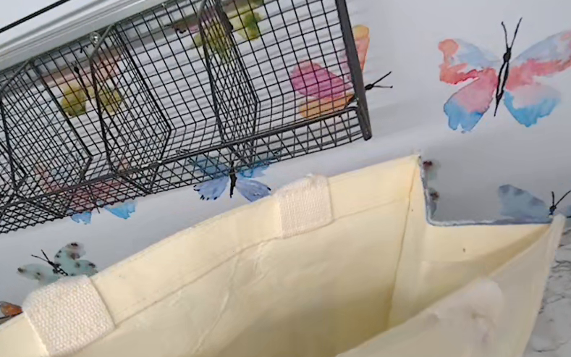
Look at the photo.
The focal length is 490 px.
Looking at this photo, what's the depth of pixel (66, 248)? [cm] 75.3 centimetres.
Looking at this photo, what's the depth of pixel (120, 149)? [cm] 61.6 centimetres.
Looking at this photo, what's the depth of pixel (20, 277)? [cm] 79.0 centimetres.
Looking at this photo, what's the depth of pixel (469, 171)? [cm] 62.8 centimetres.
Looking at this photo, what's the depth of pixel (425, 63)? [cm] 55.2 centimetres.
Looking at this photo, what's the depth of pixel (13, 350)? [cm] 22.2 centimetres.
